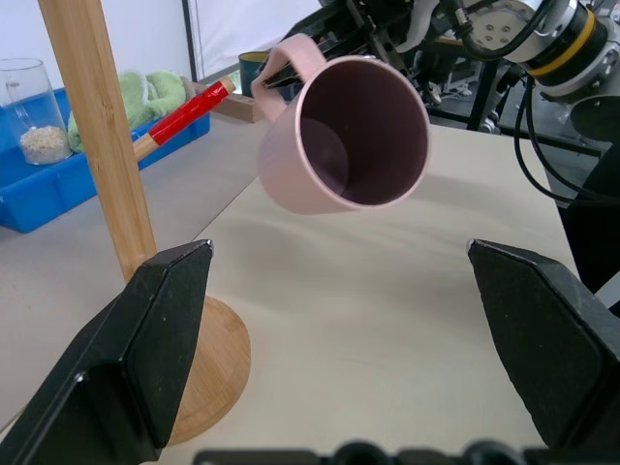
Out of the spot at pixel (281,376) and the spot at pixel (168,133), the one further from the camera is the spot at pixel (281,376).
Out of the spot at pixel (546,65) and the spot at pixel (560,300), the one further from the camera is the spot at pixel (546,65).
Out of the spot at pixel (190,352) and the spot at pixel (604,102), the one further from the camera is the spot at pixel (604,102).
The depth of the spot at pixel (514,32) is 296 mm.
